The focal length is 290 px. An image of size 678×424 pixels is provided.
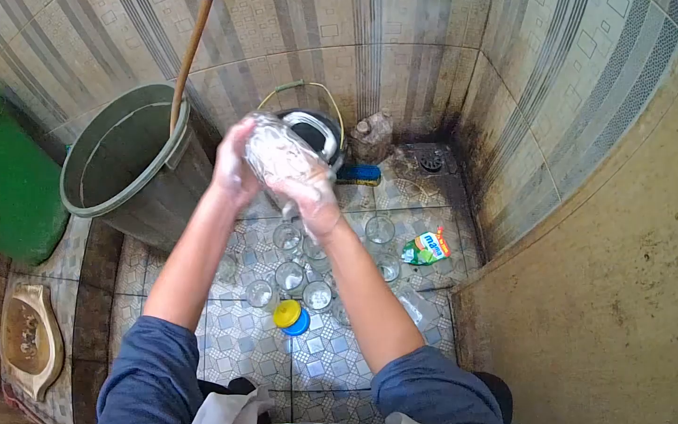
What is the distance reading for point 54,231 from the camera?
1.936 ft

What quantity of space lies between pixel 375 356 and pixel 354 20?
0.659 meters

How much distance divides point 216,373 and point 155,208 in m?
0.470

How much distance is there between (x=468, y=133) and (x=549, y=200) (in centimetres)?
42.1

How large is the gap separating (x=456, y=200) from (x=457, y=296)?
1.127 ft

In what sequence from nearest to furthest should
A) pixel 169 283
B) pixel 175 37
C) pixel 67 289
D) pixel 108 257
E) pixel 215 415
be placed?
pixel 215 415 < pixel 169 283 < pixel 175 37 < pixel 67 289 < pixel 108 257

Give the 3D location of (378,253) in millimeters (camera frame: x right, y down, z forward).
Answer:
(105, 107, 747)

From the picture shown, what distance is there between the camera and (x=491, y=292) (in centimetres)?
47.5

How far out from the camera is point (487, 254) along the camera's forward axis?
743mm

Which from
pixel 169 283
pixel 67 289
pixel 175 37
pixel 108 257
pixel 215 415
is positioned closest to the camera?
pixel 215 415

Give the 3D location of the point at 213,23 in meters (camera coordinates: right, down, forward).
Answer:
(-0.271, -0.440, 0.514)

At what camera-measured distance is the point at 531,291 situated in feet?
1.149

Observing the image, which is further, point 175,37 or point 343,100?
point 343,100

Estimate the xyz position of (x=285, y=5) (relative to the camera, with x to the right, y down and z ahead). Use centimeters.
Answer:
(-10.0, -45.2, 50.4)

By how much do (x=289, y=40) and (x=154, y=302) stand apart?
61.5 centimetres

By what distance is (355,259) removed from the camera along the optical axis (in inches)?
12.32

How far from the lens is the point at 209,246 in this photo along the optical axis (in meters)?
0.332

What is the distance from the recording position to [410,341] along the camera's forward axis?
33.2cm

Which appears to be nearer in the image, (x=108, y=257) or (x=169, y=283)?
(x=169, y=283)

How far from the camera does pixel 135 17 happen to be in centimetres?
42.9

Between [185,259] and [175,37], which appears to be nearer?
[185,259]

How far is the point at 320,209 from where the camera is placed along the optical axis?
0.293 m

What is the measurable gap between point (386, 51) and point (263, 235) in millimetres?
621
